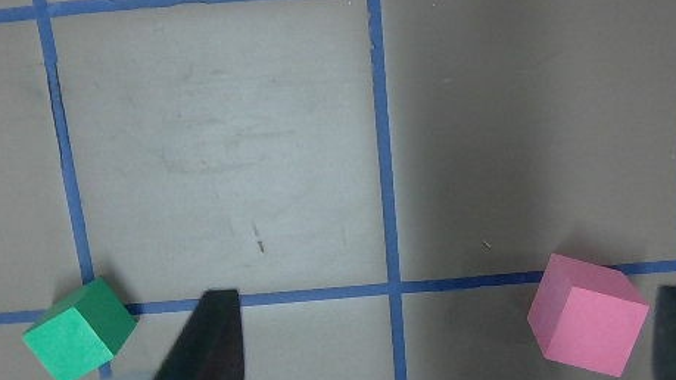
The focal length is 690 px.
### To open up the sideways distance to the pink cube seen at (586, 315), should the arm shift left or right as seen by the wrist camera?
Left.

### After turning this image a quarter turn counterclockwise, is the pink cube seen at (586, 315) above or below the green cube seen at (86, 327)?
Above.

